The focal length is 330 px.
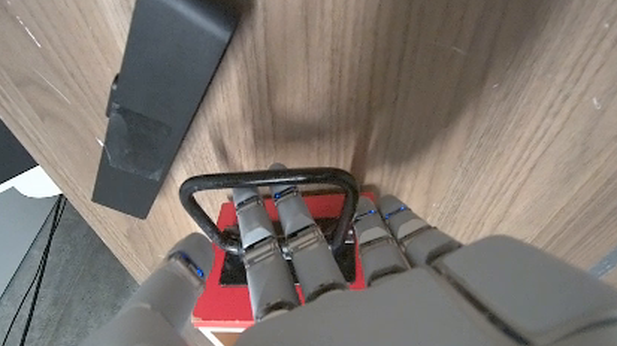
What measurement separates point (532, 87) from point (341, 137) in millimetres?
102

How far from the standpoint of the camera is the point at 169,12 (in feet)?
0.451

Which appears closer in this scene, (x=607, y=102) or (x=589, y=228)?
(x=607, y=102)

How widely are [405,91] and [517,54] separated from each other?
2.06 inches

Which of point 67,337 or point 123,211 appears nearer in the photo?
point 123,211

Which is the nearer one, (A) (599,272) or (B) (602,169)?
(B) (602,169)

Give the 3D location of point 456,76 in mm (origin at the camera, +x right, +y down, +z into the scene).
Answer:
(76, -45, 184)

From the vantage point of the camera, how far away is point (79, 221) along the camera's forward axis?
1.233m

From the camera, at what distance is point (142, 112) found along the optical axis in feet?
0.560

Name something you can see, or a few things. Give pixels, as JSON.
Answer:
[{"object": "black wire handle", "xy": [265, 179]}]

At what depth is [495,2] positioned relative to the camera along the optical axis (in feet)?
0.524

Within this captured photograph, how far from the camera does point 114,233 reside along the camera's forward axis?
309mm

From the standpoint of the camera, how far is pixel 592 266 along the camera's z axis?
0.301 meters

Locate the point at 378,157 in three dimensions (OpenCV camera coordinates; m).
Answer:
(0.045, -0.008, 0.225)

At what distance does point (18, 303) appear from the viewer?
102.3 centimetres

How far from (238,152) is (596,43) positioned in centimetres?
19.5

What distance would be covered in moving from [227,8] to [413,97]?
10.6 cm

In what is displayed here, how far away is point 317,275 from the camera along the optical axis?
0.364ft
